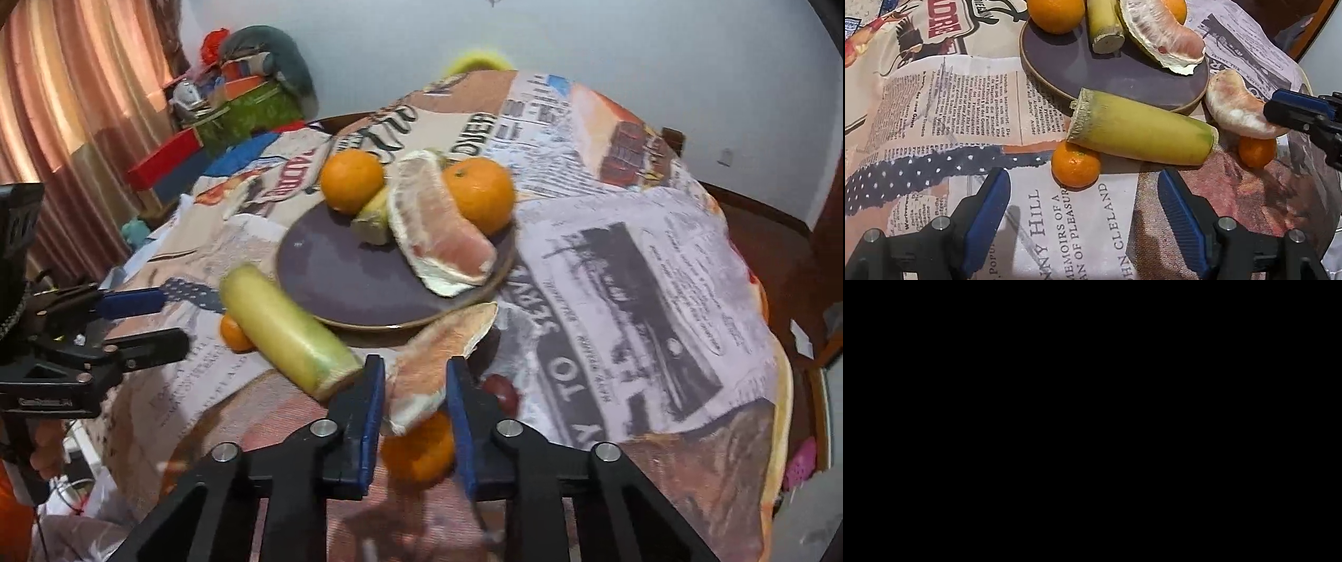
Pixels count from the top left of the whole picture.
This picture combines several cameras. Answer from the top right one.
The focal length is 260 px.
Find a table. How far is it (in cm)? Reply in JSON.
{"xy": [1076, 275], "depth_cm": 12.7}
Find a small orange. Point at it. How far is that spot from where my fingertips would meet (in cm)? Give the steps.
Where the fingertips would meet: at (1085, 172), depth: about 13.1 cm
Small orange: at (1074, 166), depth: about 16.0 cm
Ahead = object depth - fingertip depth = 16.0 - 13.1 = 2.9 cm
Right of the fingertips: about -0.6 cm
Down from the fingertips: about 0.4 cm
Total distance = sqrt(ahead^2 + right^2 + down^2) = sqrt(2.9^2 + (-0.6)^2 + 0.4^2) = 3.0 cm
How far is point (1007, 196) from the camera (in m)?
0.11
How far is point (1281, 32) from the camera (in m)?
1.41
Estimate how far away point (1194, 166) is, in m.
0.18
